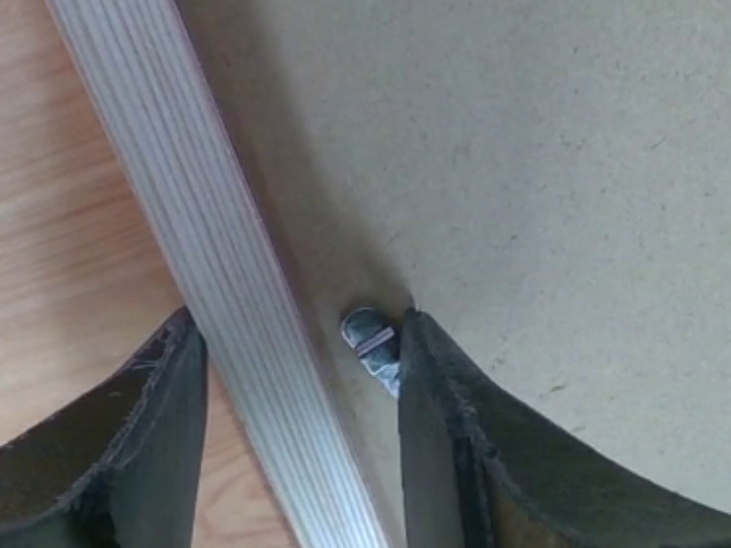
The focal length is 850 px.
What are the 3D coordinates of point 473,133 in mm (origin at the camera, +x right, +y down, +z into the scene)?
(18, -24, 146)

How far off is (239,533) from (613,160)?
107 millimetres

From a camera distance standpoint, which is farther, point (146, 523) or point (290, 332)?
point (290, 332)

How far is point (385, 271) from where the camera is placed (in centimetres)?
15.5

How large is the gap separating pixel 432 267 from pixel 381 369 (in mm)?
22

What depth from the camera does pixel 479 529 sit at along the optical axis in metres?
0.089

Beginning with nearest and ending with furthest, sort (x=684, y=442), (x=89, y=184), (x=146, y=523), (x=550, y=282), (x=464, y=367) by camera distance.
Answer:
(x=146, y=523)
(x=464, y=367)
(x=89, y=184)
(x=550, y=282)
(x=684, y=442)

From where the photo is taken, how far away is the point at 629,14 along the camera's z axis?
0.141 m

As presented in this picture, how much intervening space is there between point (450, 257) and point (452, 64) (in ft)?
0.117

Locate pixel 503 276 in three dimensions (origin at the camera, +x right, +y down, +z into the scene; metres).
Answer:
(0.025, 0.000, 0.161)

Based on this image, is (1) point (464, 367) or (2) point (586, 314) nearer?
(1) point (464, 367)

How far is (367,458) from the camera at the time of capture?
17.5cm

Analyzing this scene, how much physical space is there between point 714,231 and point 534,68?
0.167 ft

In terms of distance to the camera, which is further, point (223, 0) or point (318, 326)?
point (318, 326)

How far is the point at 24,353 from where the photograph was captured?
151 millimetres

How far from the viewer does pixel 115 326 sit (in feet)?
0.497

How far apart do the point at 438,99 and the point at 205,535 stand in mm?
103

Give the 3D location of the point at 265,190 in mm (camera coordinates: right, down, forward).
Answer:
(-17, -14, 143)

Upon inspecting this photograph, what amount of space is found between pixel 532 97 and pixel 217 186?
55 mm

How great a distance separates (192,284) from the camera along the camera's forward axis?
0.142 metres

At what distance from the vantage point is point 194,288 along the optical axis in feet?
0.468

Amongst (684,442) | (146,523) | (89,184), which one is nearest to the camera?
(146,523)

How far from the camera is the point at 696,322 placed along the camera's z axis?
6.86 inches
